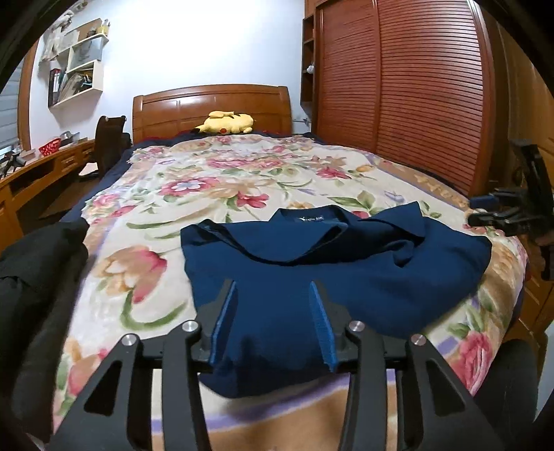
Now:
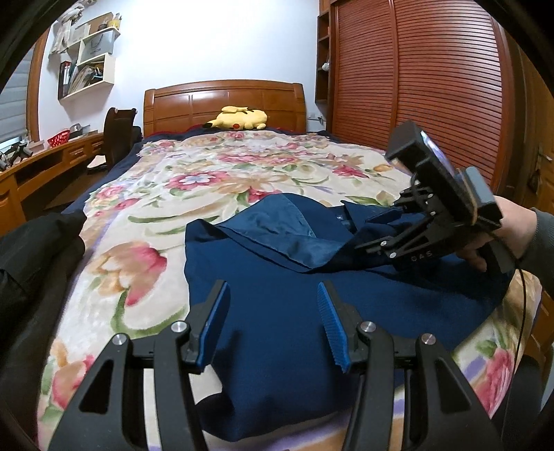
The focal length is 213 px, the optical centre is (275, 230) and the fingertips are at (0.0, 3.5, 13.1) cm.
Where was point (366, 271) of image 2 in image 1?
[345, 264]
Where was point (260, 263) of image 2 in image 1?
[251, 261]
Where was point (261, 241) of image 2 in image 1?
[252, 243]
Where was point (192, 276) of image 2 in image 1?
[193, 271]
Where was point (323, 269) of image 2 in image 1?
[305, 261]
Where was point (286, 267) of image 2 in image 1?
[273, 262]
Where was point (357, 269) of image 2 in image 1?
[336, 262]
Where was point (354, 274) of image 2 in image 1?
[334, 267]
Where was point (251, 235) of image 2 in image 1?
[243, 239]
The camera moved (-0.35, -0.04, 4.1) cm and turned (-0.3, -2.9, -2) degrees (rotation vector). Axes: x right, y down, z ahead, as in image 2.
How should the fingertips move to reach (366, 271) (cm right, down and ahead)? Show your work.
In image 1: (345, 264)
Lens distortion: too large to triangulate
Depth ≈ 21.6 cm
Right of the camera ≈ 10.0 cm
Down from the camera ≈ 4.6 cm
Offset = (right, down, depth) − fingertips = (10.0, 4.6, 21.6) − (0.0, 3.5, 13.1) = (10.0, 1.1, 8.5) cm
Between the fingers? no
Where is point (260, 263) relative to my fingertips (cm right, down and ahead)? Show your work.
In image 1: (251, 261)
Lens distortion: small
Without the rotation = (251, 261) rotated by (0.3, 2.9, 2) degrees = (261, 259)
Disparity in y = 259 − 263 = -4 px, too small to triangulate
Depth ≈ 24.2 cm
Right of the camera = (x − centre x) × depth ÷ focal length = (260 − 275) × 24.2 ÷ 213 = -1.7 cm
Down from the camera = (y − centre y) × depth ÷ focal length = (263 − 230) × 24.2 ÷ 213 = 3.7 cm
Offset = (right, down, depth) − fingertips = (-1.7, 3.7, 24.2) − (0.0, 3.5, 13.1) = (-1.7, 0.2, 11.1) cm
Between the fingers? no
